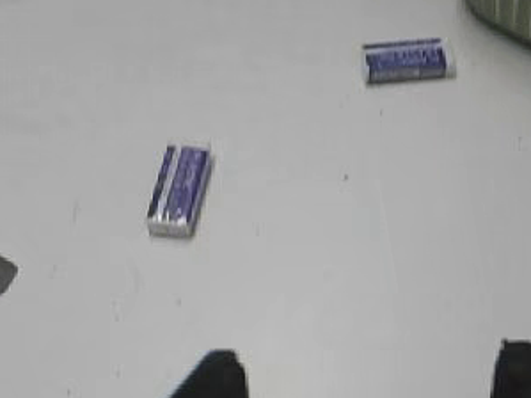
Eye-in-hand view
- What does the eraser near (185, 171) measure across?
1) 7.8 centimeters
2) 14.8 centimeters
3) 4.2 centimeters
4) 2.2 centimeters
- 4
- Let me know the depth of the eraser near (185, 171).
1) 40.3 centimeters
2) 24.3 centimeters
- 1
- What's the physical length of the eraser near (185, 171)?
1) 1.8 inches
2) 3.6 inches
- 1
